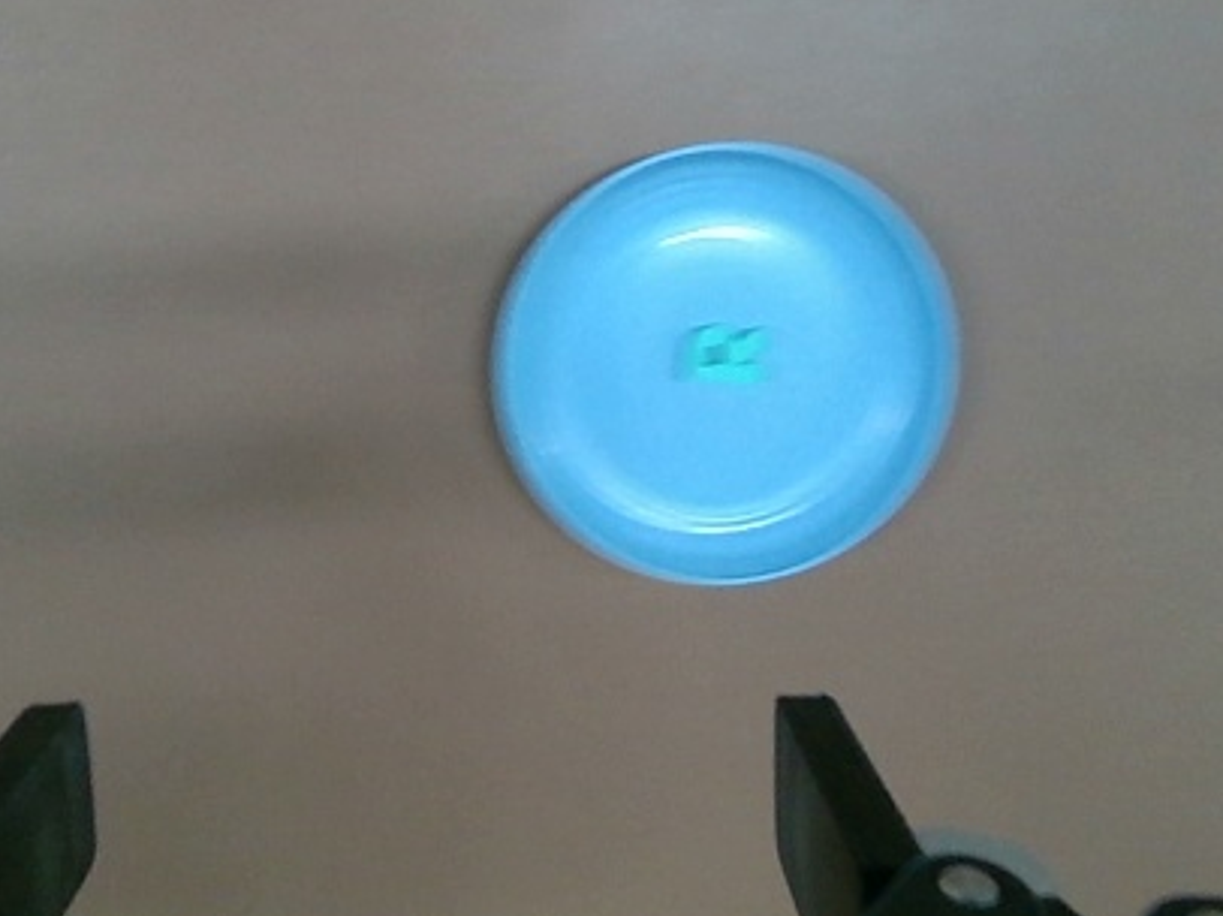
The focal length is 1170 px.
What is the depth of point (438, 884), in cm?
57.9
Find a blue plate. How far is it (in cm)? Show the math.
Location: (730, 338)
Endpoints: (495, 363), (956, 363)
Size in the image = 956 - 495 = 461 px
Real size: about 20.1 cm
Depth = focal length * real size / size in the image = 1170 * 20.1 / 461 = 51.0 cm
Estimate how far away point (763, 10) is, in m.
0.509
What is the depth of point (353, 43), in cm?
51.6
